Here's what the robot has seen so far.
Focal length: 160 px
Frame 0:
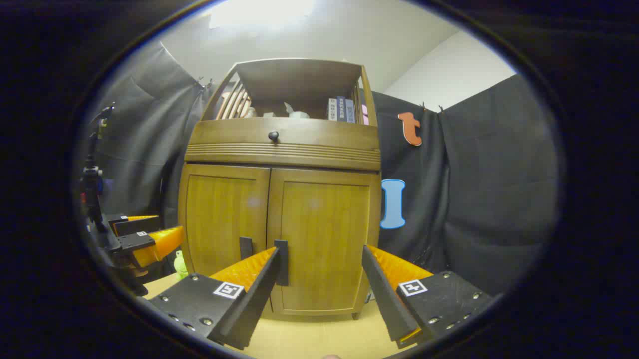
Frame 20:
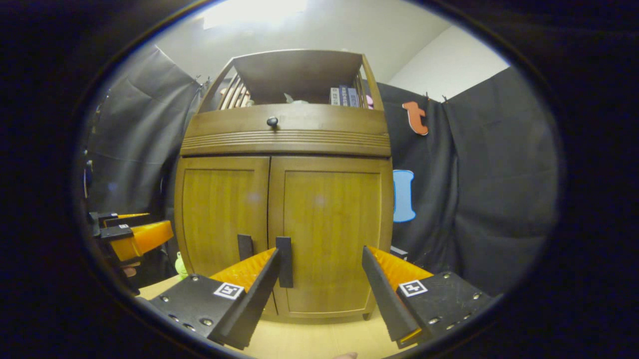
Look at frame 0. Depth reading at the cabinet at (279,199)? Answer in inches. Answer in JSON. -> {"result_in": 14.3}
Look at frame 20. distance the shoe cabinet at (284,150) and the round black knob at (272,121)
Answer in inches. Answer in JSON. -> {"result_in": 3.5}
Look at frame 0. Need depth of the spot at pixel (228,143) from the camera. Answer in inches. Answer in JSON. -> {"result_in": 14.7}
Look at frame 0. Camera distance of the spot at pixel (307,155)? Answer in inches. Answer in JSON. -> {"result_in": 15.4}
